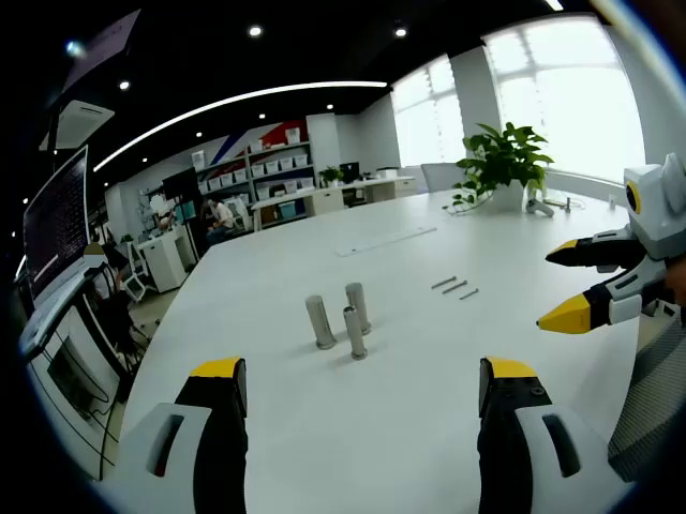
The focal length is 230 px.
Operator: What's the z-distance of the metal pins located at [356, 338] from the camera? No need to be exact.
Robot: around 23 cm
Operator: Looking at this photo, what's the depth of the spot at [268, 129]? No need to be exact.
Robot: around 443 cm
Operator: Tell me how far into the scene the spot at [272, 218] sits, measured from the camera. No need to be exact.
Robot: around 444 cm
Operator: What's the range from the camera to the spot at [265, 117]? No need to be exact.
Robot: around 431 cm
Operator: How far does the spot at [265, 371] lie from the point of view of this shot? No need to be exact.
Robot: around 23 cm
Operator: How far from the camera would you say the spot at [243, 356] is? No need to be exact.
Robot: around 25 cm
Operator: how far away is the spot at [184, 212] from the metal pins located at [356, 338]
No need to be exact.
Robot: around 379 cm
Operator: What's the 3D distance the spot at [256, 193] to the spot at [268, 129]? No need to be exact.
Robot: around 167 cm
